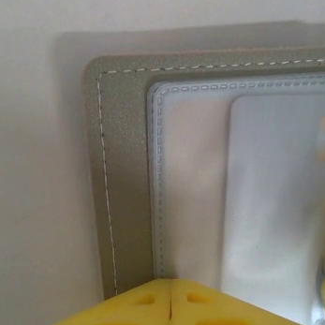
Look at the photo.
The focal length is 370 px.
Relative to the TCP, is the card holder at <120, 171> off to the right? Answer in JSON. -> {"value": false}
